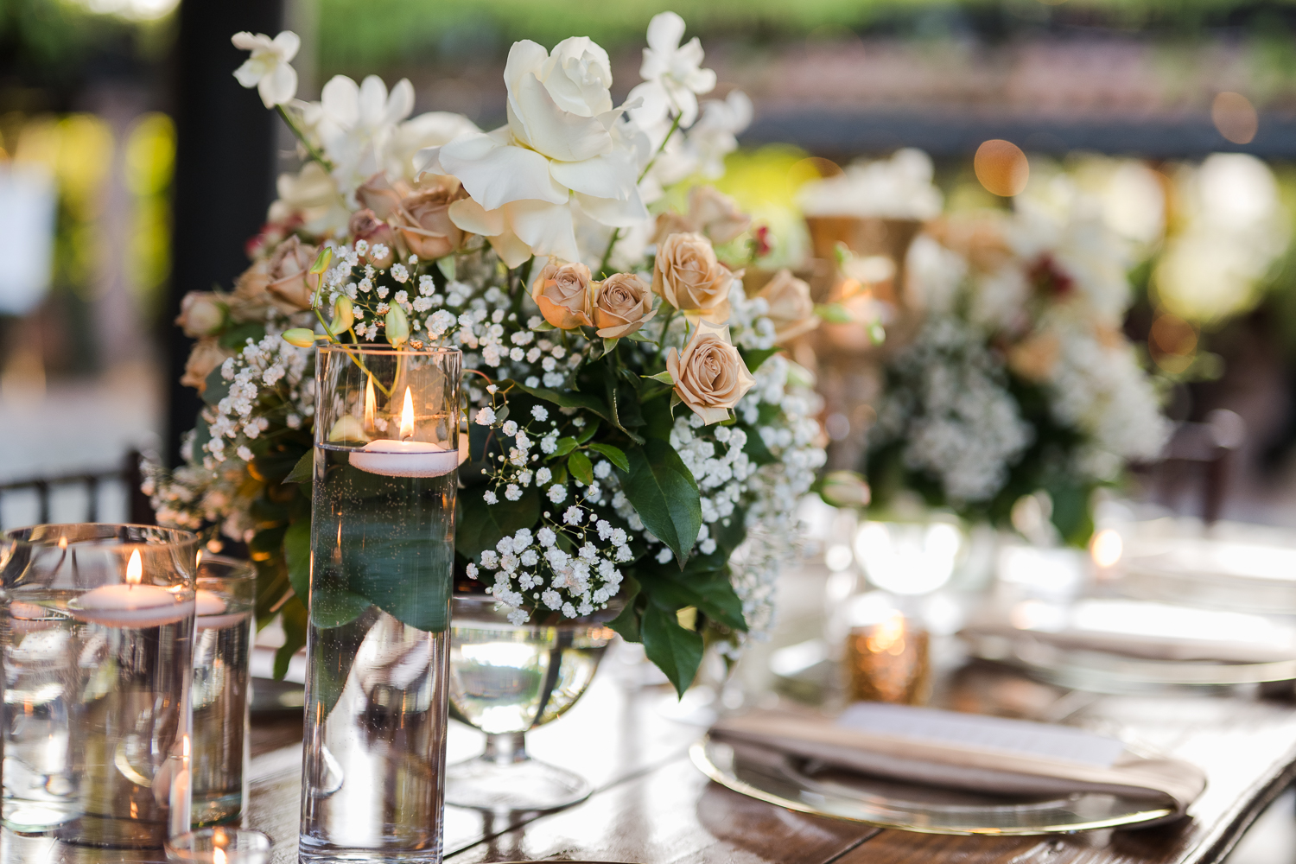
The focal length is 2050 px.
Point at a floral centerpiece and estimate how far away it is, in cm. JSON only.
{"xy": [539, 329], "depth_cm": 107.7}
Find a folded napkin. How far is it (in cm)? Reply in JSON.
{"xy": [968, 752], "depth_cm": 120.1}
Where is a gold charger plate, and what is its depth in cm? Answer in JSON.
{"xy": [911, 798], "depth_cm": 118.2}
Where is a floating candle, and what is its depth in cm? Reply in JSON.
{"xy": [130, 602], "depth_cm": 97.0}
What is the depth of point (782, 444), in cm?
116.4
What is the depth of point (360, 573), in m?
0.979
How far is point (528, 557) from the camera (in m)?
1.056
